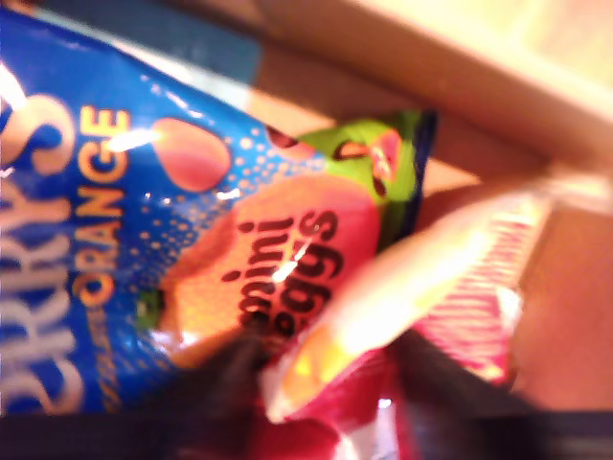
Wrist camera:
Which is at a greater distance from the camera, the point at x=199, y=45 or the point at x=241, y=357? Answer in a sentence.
Ranking the point at x=199, y=45 and the point at x=241, y=357 by depth, the farther comes out as the point at x=199, y=45.
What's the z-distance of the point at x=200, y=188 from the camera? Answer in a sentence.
The point at x=200, y=188 has a depth from the camera of 10.4 cm.
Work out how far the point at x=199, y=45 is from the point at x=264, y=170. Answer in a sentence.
The point at x=199, y=45 and the point at x=264, y=170 sit about 5.4 cm from each other.
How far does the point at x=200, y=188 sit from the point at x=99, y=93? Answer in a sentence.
The direct distance between the point at x=99, y=93 and the point at x=200, y=188 works out to 2.9 cm.
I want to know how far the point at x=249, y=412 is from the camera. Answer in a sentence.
The distance from the camera to the point at x=249, y=412 comes out to 11.2 cm.
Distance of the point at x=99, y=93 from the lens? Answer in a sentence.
The z-distance from the camera to the point at x=99, y=93 is 9.5 cm.
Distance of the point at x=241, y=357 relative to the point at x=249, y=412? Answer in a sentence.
The distance separating the point at x=249, y=412 and the point at x=241, y=357 is roughly 1.8 cm.
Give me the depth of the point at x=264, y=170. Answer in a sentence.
From where the picture was taken, the point at x=264, y=170 is about 10.6 cm away.
